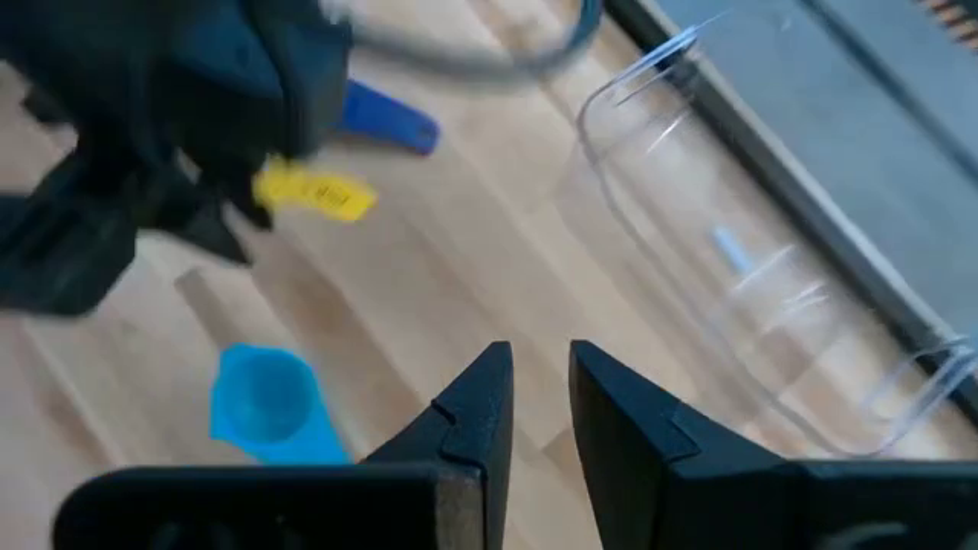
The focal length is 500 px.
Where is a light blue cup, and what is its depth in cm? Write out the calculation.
Pixel: (269, 417)
Endpoints: (211, 404), (323, 404)
Span in pixels = 323 - 211 = 112 px
True span: about 6.6 cm
Depth = focal length * true span / span in pixels = 500 * 6.6 / 112 = 29.5 cm
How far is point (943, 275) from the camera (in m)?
0.393
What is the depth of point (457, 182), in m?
0.383
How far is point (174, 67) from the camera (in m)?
0.160
